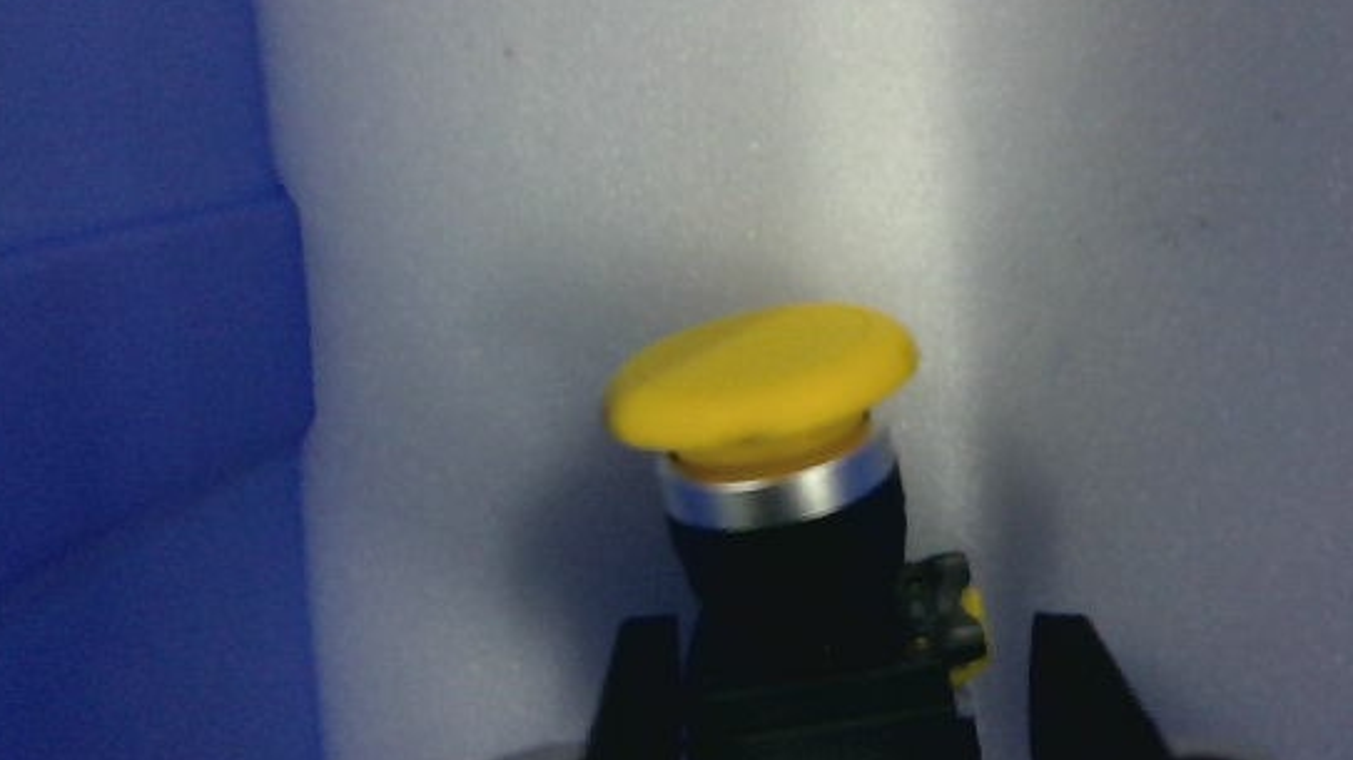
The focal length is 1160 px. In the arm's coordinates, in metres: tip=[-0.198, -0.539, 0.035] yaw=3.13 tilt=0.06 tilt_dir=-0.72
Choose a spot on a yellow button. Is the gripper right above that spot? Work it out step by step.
Yellow button: at (753, 392)
Where the gripper would land: (852, 683)
Gap right in the image ≈ -0.011 m
Gap up in the image ≈ 0.045 m
Image right, in the arm's axes = (cos(yaw), sin(yaw)) = (cos(3.13), sin(3.13)) = (-1.000, 0.012)
Image up, in the arm's axes = (-sin(yaw), cos(yaw)) = (-0.012, -1.000)
Move = gap right × image right + gap up × image up = -0.011 × (-1.000, 0.012) + 0.045 × (-0.012, -1.000) = (0.010, -0.045) m
Target = tip + move = (-0.198, -0.539) + (0.010, -0.045) = (-0.188, -0.584) m
Length of the move = √(0.010² + (-0.045)²) = 0.046 m
Lined up (within 0.02 m)? 0.046 ≥ 0.02, so no
